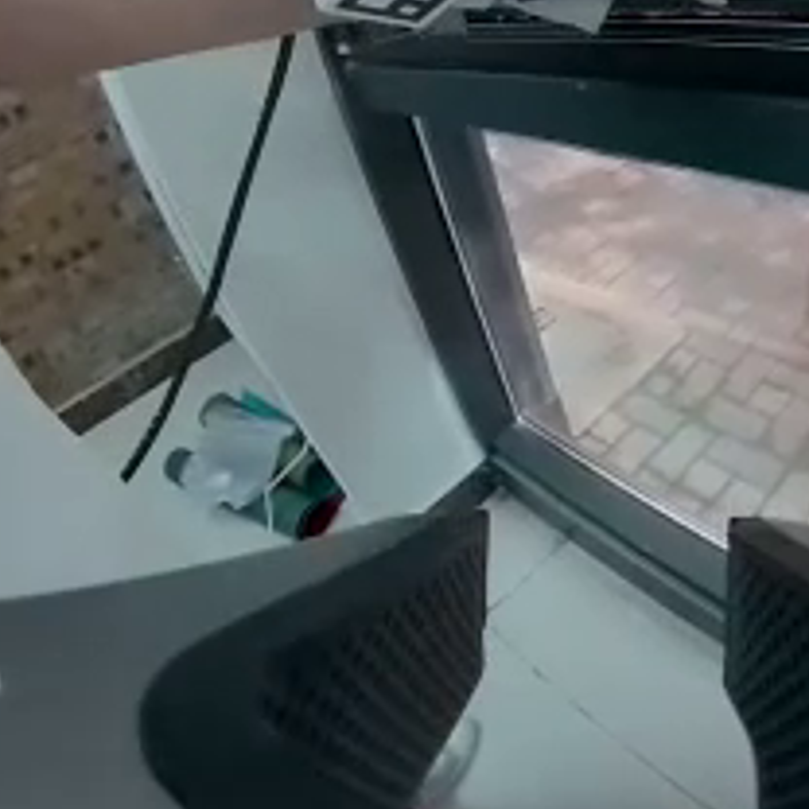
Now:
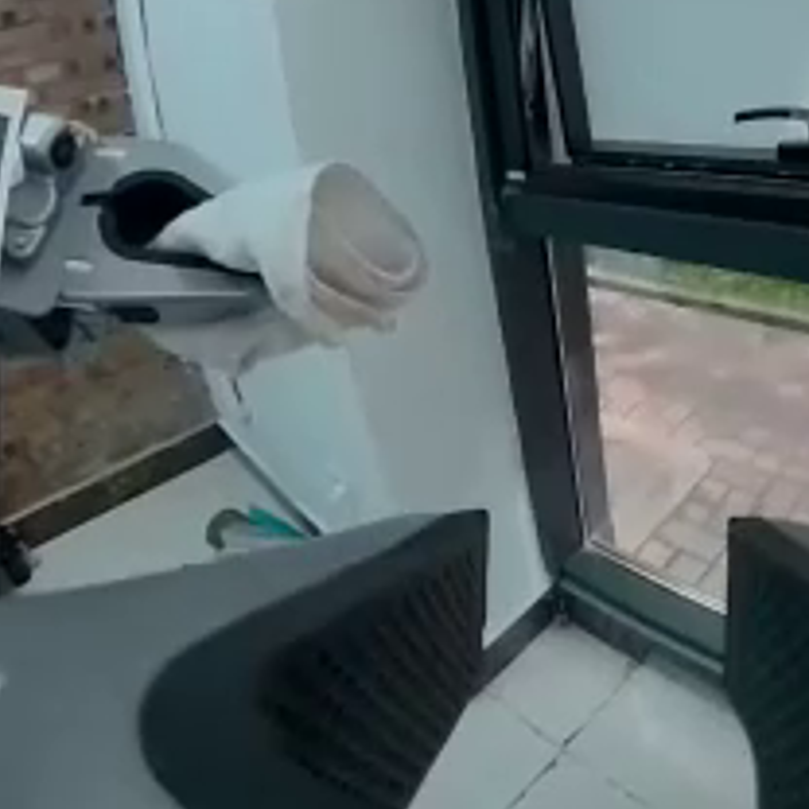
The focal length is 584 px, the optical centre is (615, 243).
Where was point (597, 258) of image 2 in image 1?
[466, 126]
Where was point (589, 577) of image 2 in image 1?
[523, 459]
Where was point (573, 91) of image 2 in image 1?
out of view
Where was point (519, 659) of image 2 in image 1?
hidden
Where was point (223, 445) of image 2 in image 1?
[223, 336]
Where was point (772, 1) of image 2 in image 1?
out of view
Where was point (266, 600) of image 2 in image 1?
on the gripper
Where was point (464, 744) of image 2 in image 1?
hidden
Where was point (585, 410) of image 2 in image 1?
[498, 289]
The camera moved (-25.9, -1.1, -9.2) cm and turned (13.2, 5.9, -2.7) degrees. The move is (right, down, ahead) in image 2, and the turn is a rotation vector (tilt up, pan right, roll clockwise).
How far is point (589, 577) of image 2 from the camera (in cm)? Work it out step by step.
In image 1: (523, 459)
Lens distortion: too large to triangulate
Estimated depth ≈ 101.3 cm
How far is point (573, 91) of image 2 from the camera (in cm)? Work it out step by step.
In image 1: out of view, so can't triangulate
Estimated depth ≈ 80.7 cm
